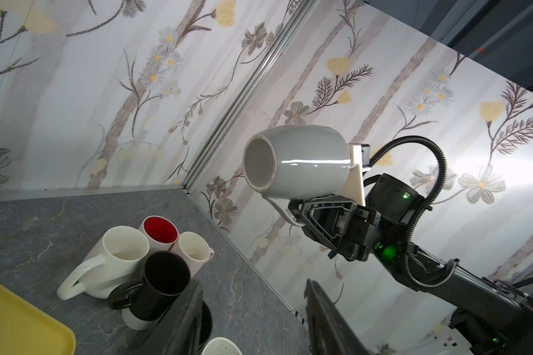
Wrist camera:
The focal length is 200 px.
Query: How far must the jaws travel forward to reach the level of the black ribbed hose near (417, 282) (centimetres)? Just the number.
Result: 13.7
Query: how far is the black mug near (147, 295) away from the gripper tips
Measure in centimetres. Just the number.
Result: 31.9
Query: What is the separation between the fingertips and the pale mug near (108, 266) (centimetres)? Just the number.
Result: 35.3
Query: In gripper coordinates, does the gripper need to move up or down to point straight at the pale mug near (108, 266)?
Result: down
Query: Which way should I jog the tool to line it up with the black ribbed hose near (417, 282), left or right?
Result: right
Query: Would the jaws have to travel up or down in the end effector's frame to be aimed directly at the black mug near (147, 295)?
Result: down
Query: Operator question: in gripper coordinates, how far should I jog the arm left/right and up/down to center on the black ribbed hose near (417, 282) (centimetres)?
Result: right by 24.5, down by 18.8
